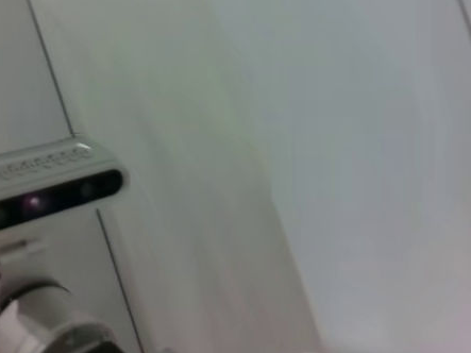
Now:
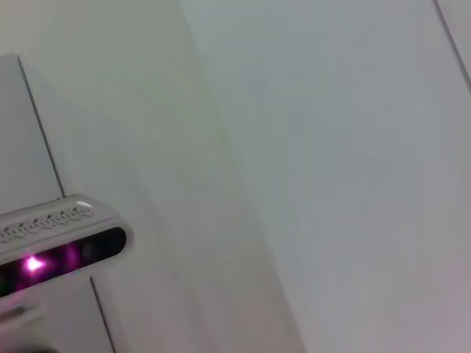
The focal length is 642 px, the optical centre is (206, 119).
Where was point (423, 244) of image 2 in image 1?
[418, 187]
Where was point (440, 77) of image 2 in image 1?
[445, 25]
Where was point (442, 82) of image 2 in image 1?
[446, 30]
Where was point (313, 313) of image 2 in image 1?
[309, 248]
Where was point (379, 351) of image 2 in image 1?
[370, 286]
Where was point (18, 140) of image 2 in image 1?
[25, 72]
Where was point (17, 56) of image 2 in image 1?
out of view
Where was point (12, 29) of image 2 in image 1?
out of view
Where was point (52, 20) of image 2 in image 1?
out of view
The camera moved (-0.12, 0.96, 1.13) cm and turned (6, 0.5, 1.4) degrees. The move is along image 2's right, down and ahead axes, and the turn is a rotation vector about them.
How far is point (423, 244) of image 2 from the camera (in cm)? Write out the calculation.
Same point in image 1: (418, 187)
Lens distortion: small
Without the rotation = (418, 187) rotated by (-6, -0.5, -1.4) degrees = (418, 250)
Disparity in y = 250 - 244 = 6 px, too small to triangulate
Depth ≈ 63.0 cm
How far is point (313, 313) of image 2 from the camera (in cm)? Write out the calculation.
Same point in image 1: (309, 248)
Lens distortion: small
Without the rotation = (309, 248) rotated by (-6, -0.5, -1.4) degrees = (310, 317)
Disparity in y = 317 - 313 = 4 px, too small to triangulate
Depth ≈ 81.0 cm
